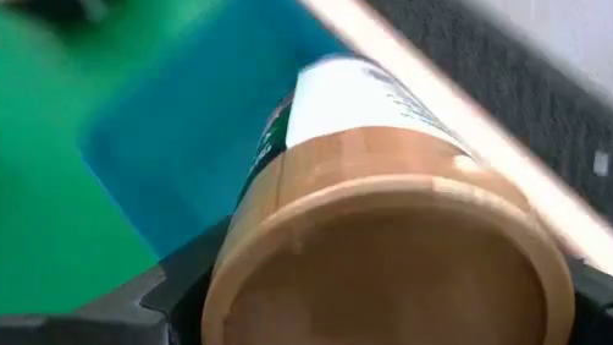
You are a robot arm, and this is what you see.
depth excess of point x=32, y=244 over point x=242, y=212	19.6 centimetres
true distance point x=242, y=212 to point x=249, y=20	16.5 centimetres
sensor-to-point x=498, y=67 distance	50.3 centimetres
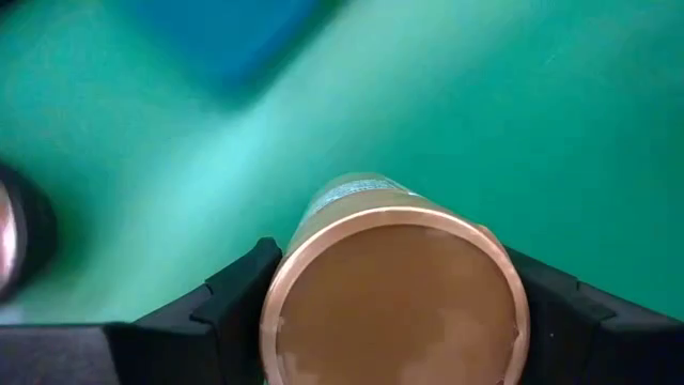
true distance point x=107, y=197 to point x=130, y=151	3.3 centimetres
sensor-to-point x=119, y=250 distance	22.3 centimetres
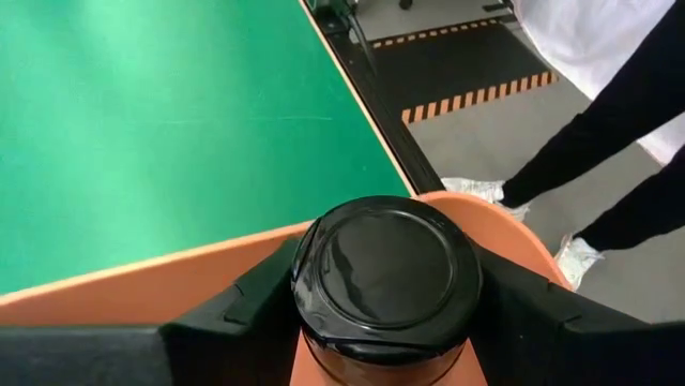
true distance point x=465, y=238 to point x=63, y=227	22.7 centimetres
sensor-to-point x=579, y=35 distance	175.9 centimetres
